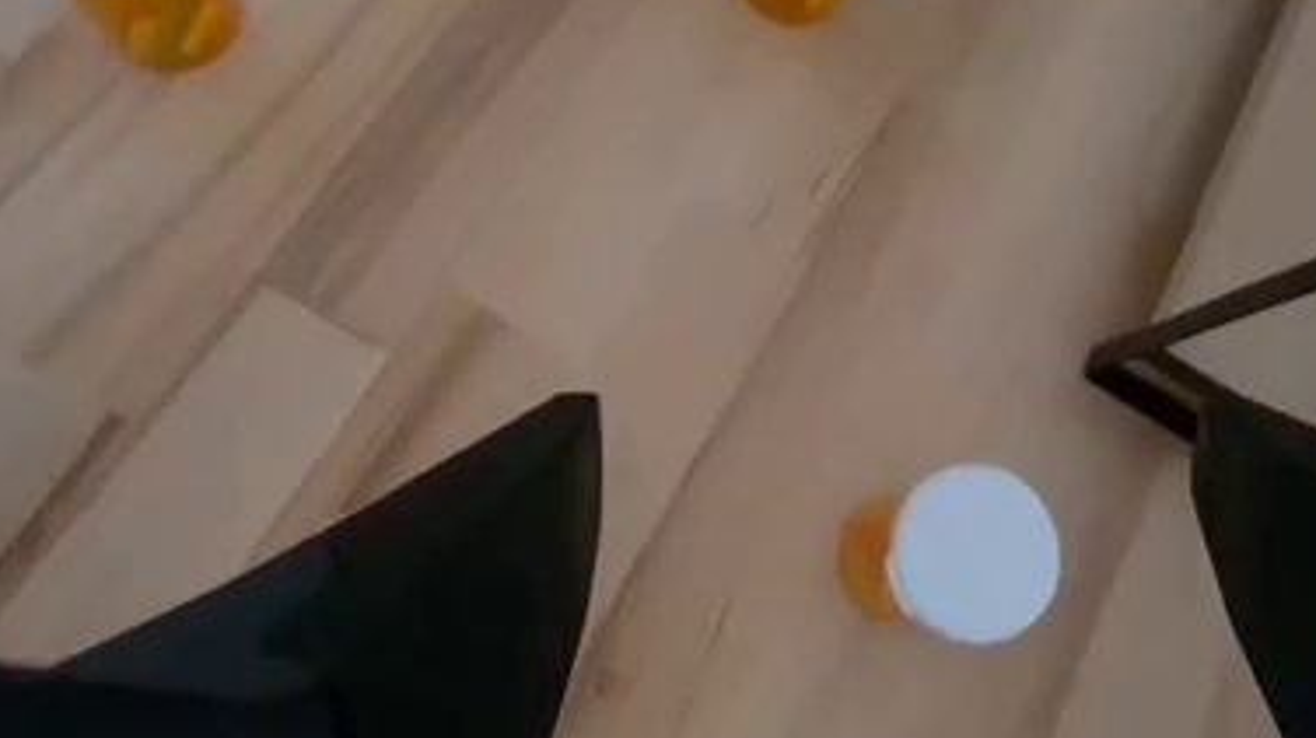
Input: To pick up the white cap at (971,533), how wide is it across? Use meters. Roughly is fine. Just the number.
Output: 0.05
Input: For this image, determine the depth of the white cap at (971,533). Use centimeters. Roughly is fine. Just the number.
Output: 30
